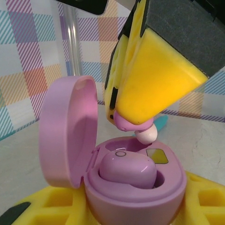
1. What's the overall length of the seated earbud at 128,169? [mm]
20mm
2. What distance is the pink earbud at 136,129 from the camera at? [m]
0.092m
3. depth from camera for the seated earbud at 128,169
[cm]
6.2cm
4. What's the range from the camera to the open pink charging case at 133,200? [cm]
5.4cm
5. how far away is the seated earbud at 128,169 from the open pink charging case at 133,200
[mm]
10mm
